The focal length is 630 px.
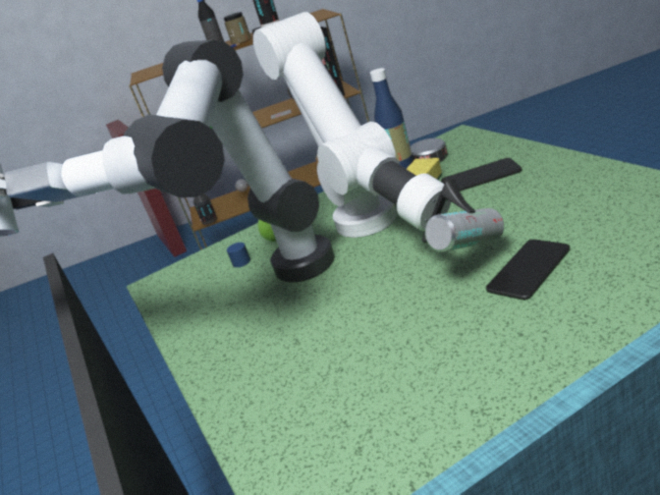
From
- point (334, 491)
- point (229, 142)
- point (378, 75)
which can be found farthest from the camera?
point (378, 75)

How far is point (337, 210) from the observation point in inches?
48.70

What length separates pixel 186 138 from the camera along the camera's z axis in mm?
691

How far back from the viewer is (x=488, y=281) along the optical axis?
0.952 meters

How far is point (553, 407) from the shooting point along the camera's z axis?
420mm

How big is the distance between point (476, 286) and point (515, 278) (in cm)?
5.8

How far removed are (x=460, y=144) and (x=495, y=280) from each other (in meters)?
0.586

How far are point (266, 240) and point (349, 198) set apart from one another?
0.744ft

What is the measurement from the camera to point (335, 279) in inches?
42.63

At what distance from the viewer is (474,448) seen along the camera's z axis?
690 mm

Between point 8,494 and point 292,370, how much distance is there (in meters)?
1.616

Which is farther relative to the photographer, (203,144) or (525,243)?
(525,243)

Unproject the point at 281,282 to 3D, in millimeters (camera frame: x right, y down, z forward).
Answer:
(-86, 62, 1126)

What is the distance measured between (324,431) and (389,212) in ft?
1.693

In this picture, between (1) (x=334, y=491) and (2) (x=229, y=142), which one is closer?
(1) (x=334, y=491)

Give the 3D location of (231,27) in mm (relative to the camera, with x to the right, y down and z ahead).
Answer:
(-380, -849, 2443)

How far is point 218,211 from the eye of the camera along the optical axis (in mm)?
2754

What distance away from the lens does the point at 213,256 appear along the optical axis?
1.296m

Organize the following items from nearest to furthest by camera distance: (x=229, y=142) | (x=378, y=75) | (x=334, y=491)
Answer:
(x=334, y=491) → (x=229, y=142) → (x=378, y=75)

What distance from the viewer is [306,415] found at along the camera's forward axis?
80.9 centimetres

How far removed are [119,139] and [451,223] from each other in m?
0.445

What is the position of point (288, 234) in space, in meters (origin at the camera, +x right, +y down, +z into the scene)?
(-0.072, -0.023, 1.087)

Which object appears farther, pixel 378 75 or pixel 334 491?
pixel 378 75
